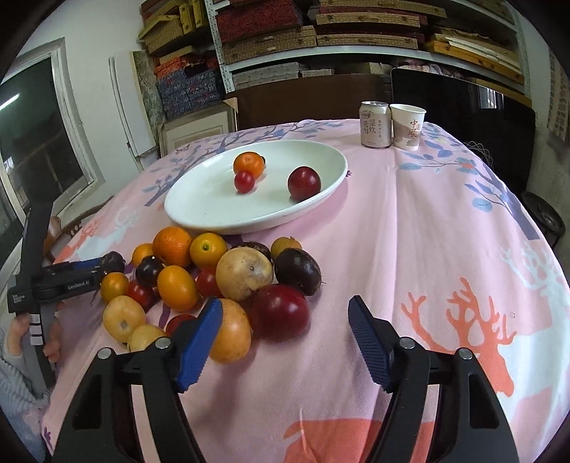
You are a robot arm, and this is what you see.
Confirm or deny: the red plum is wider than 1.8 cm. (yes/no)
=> Yes.
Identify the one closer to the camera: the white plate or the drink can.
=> Going with the white plate.
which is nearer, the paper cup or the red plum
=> The red plum is the nearer one.
